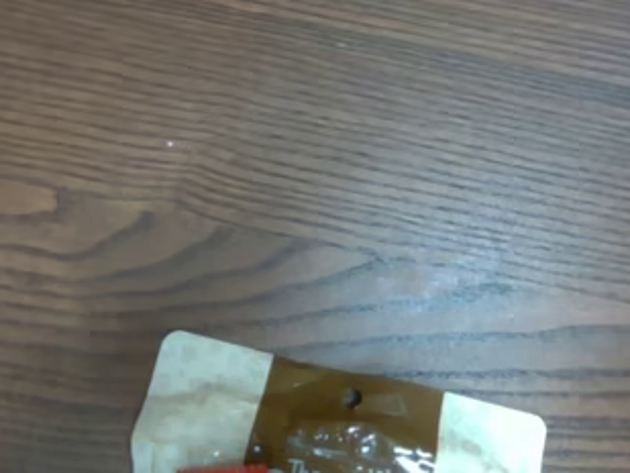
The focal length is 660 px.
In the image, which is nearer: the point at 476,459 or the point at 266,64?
the point at 476,459

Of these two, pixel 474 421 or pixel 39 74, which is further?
pixel 39 74

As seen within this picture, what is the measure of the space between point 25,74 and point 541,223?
220mm

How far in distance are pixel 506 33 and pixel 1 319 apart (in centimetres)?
23.7

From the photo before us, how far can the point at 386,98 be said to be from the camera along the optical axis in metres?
0.278

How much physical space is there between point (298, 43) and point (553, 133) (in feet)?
0.367

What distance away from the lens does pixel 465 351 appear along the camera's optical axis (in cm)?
26.5

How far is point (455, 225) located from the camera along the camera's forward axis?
271mm

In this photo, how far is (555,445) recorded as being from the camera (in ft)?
0.854

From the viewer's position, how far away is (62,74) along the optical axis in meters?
0.276

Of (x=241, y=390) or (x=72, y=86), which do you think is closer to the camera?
(x=241, y=390)

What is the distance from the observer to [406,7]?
0.929 ft

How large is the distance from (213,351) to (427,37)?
156mm

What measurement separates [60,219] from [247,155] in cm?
8.0

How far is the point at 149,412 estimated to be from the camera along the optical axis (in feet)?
0.829

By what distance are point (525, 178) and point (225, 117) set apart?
0.125 metres

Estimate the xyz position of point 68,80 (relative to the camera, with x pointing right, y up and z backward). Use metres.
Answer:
(-0.101, 0.063, -0.276)

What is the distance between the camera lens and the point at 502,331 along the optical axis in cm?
26.6

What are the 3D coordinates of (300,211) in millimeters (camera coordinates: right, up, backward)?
(-6, 10, -271)

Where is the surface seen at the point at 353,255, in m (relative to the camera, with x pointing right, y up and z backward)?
(0.016, -0.008, -0.269)

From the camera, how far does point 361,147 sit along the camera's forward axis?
27.5cm
